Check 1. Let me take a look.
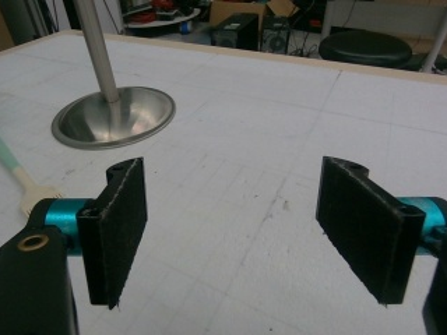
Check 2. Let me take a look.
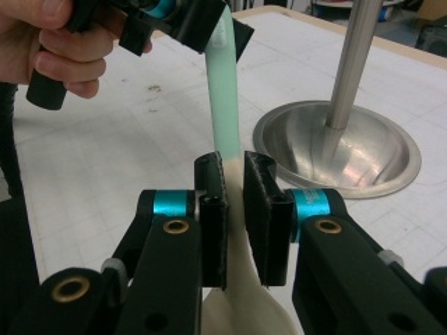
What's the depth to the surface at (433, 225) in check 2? 22.6 cm
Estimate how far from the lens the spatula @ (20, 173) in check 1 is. 27.5 cm
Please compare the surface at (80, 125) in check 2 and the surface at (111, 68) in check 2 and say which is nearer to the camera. the surface at (80, 125) in check 2
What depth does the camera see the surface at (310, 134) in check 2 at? 29.0 cm
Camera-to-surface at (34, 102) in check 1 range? 39.5 cm
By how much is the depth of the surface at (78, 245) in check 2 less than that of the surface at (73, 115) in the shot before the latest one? 14.2 cm
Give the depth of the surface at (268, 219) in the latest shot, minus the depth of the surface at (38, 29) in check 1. -184.8 cm
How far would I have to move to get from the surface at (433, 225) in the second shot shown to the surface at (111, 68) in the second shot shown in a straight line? 42.1 cm
